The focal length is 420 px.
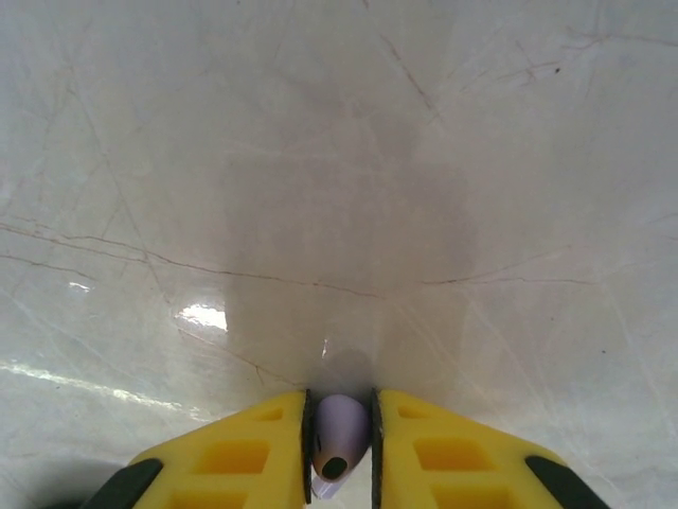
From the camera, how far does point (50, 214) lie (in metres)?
0.075

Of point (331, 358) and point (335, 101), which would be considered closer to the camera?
point (335, 101)

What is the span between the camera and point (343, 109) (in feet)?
0.215

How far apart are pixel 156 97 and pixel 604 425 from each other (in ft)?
0.373

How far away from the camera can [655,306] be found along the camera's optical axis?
8.0 centimetres

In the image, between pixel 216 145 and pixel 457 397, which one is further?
pixel 457 397

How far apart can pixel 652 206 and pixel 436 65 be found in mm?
45

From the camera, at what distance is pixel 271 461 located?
0.203 feet

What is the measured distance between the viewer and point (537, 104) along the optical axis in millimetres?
65

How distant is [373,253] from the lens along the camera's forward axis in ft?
0.251

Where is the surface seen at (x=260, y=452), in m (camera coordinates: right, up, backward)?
(-0.012, -0.033, -0.069)

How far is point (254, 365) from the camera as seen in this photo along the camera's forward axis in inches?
3.49

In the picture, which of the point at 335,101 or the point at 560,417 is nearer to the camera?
the point at 335,101

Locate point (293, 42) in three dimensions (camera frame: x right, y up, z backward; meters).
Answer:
(-0.006, 0.032, -0.062)

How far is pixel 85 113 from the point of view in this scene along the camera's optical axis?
6.7 cm

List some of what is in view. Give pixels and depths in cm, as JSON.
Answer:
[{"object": "table", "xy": [318, 158], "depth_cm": 6.9}, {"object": "pale lilac earbud", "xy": [340, 441], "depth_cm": 8.2}]

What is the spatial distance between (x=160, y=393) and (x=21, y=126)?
0.059m

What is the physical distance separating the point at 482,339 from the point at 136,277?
70 millimetres
